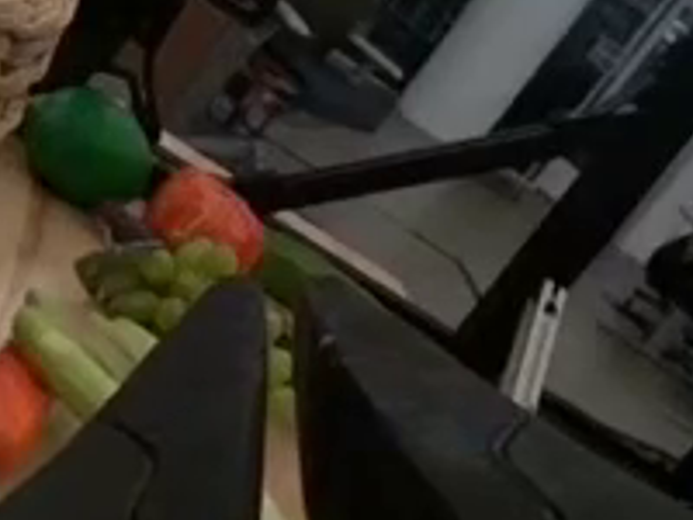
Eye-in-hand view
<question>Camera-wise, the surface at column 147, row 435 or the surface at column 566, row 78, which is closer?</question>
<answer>surface at column 147, row 435</answer>
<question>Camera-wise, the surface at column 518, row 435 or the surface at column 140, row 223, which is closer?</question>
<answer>surface at column 518, row 435</answer>
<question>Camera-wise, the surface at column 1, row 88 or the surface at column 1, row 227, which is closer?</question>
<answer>surface at column 1, row 88</answer>
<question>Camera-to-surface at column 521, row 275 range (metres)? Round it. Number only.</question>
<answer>0.84</answer>
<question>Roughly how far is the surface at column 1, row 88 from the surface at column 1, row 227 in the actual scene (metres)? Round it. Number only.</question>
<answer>0.36</answer>
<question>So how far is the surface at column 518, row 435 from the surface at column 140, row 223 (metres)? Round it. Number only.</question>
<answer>0.61</answer>
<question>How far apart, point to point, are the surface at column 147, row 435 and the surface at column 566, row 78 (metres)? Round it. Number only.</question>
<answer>5.95</answer>
